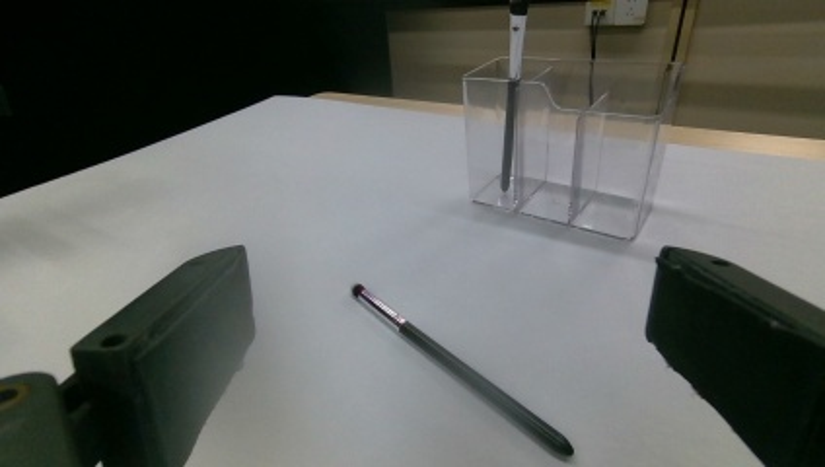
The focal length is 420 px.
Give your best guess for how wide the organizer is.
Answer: 12.7 cm
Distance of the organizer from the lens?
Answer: 27.3 cm
